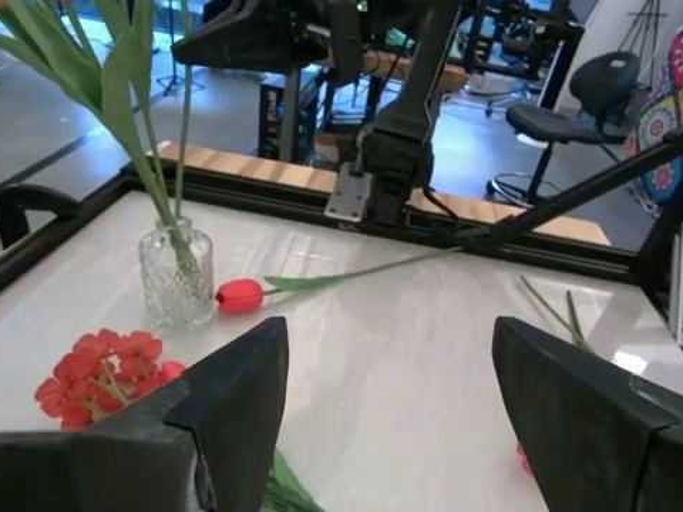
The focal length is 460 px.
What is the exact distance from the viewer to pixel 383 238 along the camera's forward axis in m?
0.633

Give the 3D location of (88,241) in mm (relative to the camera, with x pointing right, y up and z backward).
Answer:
(-294, 17, -539)

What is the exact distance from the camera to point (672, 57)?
2.969m

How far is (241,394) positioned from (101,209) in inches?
23.67

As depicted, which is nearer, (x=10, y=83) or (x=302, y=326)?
(x=302, y=326)

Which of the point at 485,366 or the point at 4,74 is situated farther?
the point at 4,74

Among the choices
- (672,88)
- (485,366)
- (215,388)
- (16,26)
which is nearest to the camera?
(215,388)

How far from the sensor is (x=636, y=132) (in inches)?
128.69

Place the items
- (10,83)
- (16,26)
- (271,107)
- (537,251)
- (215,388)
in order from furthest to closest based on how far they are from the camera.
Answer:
1. (10,83)
2. (271,107)
3. (537,251)
4. (16,26)
5. (215,388)

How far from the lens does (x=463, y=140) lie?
346.0 cm

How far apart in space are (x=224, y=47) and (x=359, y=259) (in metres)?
0.318

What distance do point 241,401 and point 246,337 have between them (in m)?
0.022

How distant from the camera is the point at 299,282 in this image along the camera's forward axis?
509 mm

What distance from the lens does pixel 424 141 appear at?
565 millimetres

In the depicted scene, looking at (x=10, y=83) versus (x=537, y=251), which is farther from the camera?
(x=10, y=83)

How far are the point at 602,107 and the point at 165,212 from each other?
2.678m

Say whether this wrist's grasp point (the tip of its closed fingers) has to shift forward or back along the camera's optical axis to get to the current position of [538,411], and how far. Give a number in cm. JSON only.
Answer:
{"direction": "back", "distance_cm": 2.5}

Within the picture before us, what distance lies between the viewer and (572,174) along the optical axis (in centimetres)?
318.8

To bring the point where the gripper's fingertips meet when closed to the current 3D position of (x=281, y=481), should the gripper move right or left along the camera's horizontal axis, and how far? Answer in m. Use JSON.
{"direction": "left", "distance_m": 0.054}

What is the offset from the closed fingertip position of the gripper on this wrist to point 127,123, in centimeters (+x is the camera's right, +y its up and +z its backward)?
(-15.4, 10.8, -19.8)

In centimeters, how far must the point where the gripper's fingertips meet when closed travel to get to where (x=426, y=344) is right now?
37.4

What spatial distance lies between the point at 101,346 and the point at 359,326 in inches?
9.62

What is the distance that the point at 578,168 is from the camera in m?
3.293

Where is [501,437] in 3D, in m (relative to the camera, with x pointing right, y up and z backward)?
(0.136, -0.155, -0.387)

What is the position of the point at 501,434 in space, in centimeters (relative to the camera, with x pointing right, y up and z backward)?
(13.7, -15.3, -39.0)

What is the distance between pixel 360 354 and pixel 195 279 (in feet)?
0.557

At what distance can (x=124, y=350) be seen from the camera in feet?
1.177
